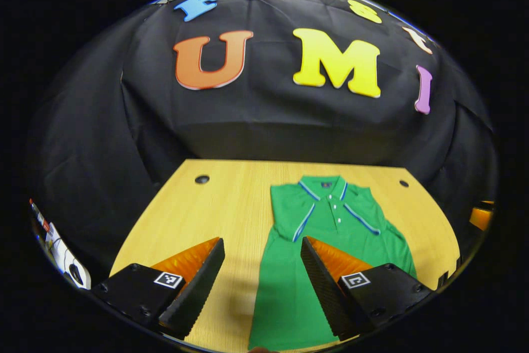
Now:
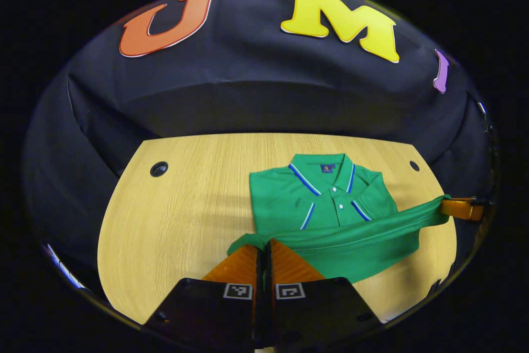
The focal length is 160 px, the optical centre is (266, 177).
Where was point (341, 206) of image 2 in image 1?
[335, 207]
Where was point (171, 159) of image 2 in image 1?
[210, 175]
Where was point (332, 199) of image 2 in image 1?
[329, 202]
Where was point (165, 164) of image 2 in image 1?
[205, 177]
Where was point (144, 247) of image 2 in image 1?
[182, 227]
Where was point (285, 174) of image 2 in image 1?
[295, 187]
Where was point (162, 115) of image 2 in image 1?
[206, 140]
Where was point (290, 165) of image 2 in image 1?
[299, 181]
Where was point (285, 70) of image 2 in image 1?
[296, 115]
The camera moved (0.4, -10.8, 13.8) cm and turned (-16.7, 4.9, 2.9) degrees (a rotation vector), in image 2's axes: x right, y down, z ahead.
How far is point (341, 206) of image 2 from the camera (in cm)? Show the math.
Match in image 1: (335, 207)
Lens distortion: too large to triangulate
Estimated depth ~ 30.6 cm
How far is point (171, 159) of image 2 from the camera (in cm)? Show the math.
Match in image 1: (210, 175)
Lens distortion: too large to triangulate
Estimated depth ~ 38.2 cm
